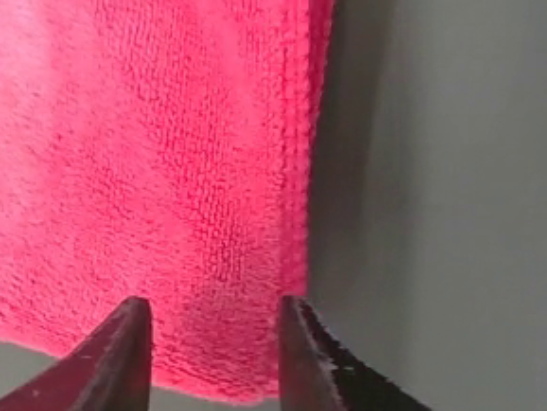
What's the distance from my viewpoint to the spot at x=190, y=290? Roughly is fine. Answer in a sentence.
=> It's about 6 inches away.
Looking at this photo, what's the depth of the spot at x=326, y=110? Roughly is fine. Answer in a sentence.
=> Its depth is about 7 inches.
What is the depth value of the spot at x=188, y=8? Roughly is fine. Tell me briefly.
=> Maybe 6 inches.
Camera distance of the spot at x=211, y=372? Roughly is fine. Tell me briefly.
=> Roughly 6 inches.
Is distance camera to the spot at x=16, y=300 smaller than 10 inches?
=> Yep.
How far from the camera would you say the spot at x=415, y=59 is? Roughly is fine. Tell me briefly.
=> 6 inches.
